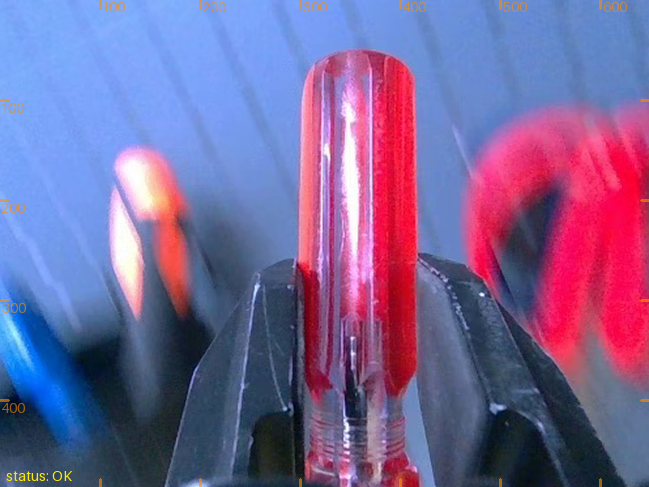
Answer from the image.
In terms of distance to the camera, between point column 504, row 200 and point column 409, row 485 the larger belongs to point column 504, row 200.
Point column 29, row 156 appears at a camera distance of 22.8 cm.
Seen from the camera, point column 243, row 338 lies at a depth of 7.4 cm.
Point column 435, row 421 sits 8.3 cm from the camera.
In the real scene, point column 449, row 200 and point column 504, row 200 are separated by 2.3 cm, point to point.
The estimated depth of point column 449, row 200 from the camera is 22.3 cm.
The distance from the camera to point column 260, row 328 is 7.5 cm.
